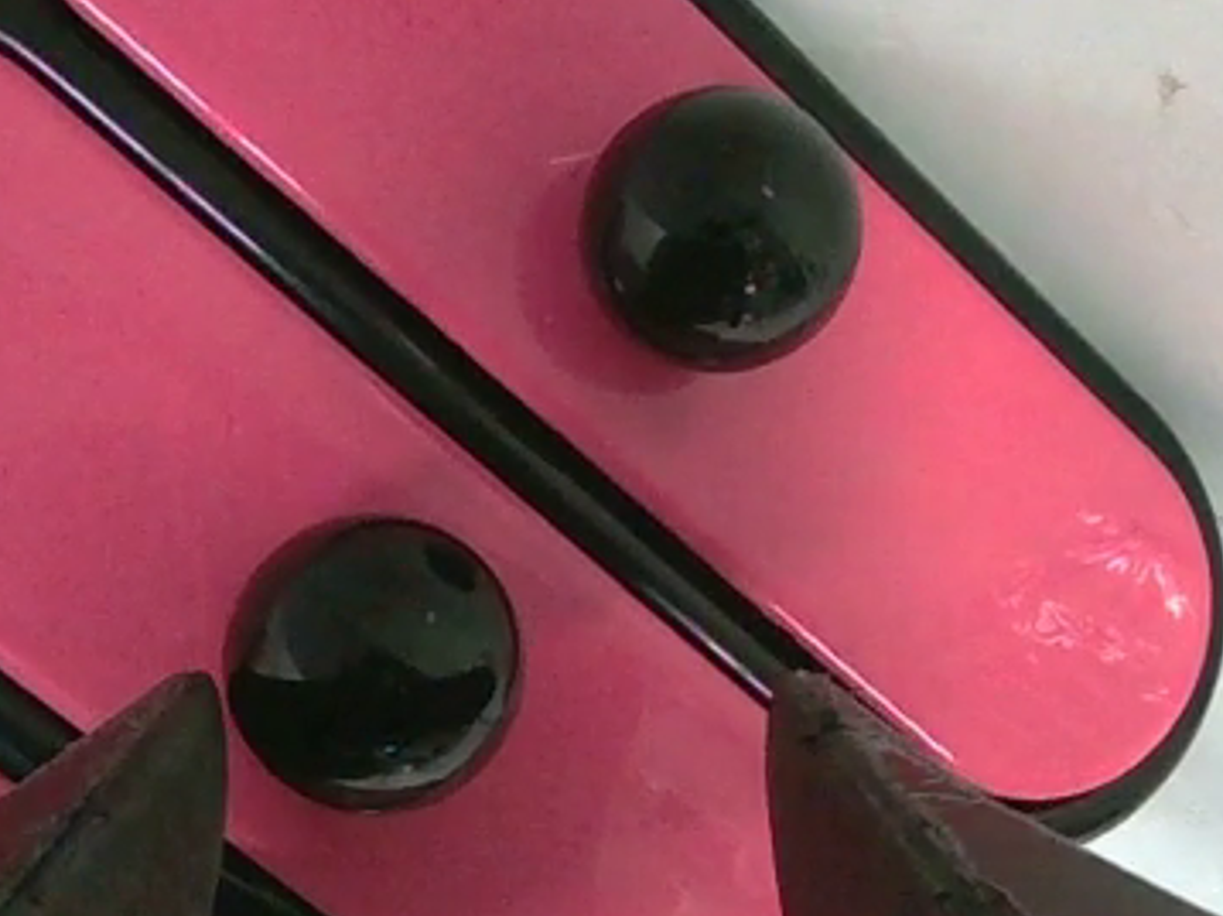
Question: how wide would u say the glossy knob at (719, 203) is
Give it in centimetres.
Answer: 2.9 centimeters

